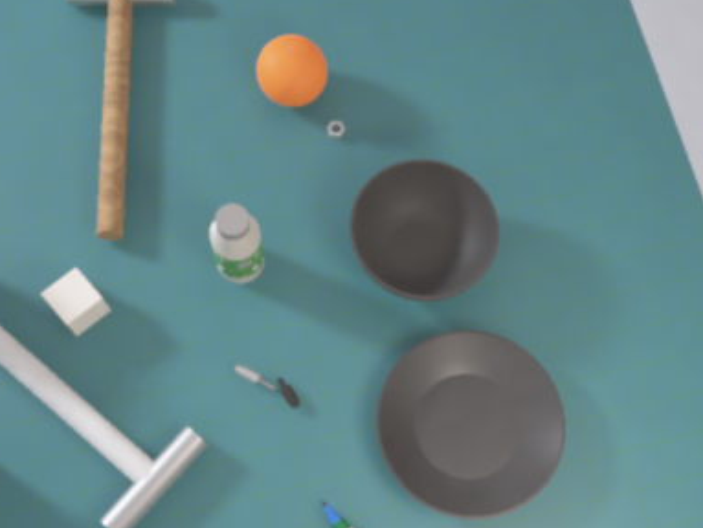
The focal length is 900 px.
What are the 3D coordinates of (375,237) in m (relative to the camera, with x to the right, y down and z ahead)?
(0.024, -0.026, 0.910)

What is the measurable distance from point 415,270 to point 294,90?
218 millimetres

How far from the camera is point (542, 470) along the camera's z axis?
2.716 ft

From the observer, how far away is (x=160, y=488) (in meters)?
0.81

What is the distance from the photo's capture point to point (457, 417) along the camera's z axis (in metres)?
0.86

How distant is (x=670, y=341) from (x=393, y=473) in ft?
1.04

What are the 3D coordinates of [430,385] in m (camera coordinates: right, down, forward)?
(0.077, 0.118, 0.867)

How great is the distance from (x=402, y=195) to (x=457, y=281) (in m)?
0.11

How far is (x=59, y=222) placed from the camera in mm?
911

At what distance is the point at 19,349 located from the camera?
33.18 inches

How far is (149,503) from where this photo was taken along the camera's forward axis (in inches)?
31.56

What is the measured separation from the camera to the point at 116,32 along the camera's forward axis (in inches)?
37.75

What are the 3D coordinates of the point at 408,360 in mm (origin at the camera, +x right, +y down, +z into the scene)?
(55, 92, 856)

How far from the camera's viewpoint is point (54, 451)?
83.4 cm

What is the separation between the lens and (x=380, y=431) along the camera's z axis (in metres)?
0.83
